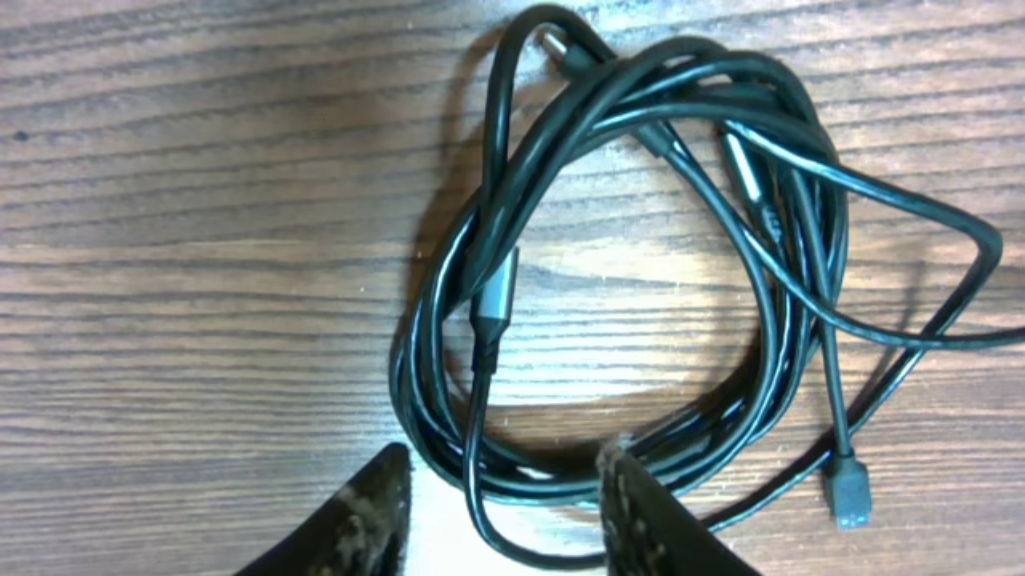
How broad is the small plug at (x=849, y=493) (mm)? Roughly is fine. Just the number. 15
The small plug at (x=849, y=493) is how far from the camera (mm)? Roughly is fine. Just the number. 197
